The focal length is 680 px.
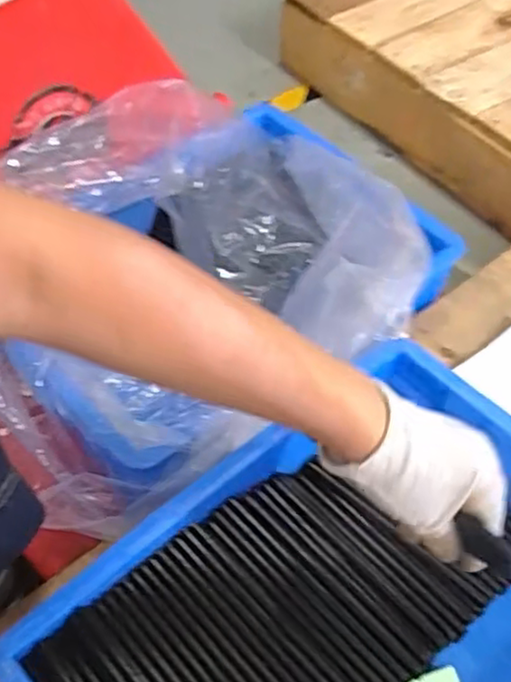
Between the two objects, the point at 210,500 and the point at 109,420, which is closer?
the point at 210,500

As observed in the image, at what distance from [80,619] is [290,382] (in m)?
0.24

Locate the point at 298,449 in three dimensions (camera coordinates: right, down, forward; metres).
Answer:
(0.035, 0.097, 0.571)

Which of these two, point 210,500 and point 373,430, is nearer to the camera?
point 373,430

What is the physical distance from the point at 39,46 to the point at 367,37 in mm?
763

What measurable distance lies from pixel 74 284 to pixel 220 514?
26.7 cm

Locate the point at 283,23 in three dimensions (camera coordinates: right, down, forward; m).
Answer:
(0.042, -0.560, 1.374)

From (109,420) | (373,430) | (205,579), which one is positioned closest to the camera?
(373,430)

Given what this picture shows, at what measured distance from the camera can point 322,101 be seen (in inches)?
52.84

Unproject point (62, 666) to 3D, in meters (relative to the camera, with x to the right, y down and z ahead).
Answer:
(-0.129, 0.218, 0.412)

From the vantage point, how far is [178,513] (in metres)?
0.48

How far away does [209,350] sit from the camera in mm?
321

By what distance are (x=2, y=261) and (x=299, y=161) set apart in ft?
1.89

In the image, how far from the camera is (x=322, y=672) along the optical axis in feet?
1.40

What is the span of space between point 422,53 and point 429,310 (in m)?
0.56

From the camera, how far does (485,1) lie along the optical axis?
1.34 meters

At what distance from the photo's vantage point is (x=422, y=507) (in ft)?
1.21

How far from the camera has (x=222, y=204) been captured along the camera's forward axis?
0.72 metres

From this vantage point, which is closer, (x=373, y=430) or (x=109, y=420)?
(x=373, y=430)

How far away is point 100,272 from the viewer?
296 millimetres

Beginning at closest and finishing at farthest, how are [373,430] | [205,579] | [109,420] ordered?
[373,430] → [205,579] → [109,420]

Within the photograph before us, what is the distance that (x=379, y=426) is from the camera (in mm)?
364

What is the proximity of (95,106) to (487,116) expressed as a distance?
2.018 ft
